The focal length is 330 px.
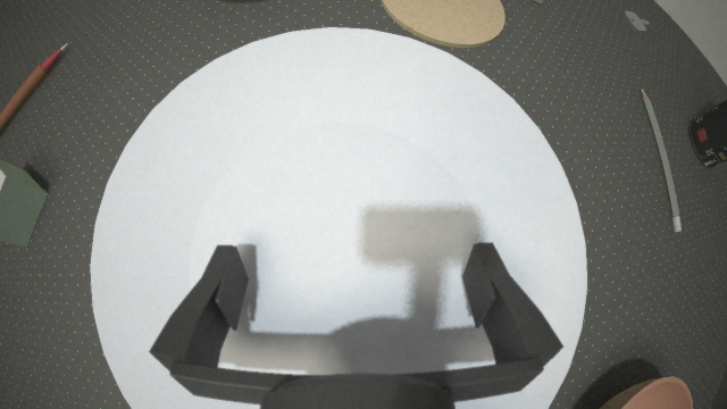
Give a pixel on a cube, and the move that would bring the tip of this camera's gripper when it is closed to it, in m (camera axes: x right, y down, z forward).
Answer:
(18, 205), offset (-0.218, -0.026, -0.013)

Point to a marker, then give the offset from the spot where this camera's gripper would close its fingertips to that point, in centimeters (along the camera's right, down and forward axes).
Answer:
(27, 89), offset (-27.8, -12.3, 1.9)

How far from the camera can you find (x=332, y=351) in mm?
147

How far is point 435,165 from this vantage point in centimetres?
17.3

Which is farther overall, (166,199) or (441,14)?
(441,14)

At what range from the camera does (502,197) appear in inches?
6.55

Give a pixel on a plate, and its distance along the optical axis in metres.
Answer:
[335,216], 0.163 metres

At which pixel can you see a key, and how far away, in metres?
(636, 22), 0.234 metres

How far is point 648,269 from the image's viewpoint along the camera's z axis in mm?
173

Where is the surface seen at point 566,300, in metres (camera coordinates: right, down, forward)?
(0.107, 0.051, 0.148)

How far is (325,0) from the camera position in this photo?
0.20m

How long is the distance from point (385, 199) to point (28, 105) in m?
0.31

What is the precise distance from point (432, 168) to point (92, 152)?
0.703ft

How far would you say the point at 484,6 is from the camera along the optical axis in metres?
0.21

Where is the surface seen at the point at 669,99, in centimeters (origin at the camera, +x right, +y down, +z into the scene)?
(30.1, -10.3, 21.6)

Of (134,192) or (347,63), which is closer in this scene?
(134,192)

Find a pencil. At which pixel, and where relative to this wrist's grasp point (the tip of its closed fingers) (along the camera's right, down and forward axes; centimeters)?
(663, 164), offset (24.7, -5.9, 4.6)

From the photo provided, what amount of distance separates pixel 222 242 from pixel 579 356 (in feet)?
0.70

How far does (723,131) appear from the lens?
0.16 m

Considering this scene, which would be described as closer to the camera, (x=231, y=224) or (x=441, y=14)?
(x=231, y=224)

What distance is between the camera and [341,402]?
0.228 feet

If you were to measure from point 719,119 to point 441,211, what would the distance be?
0.29 m
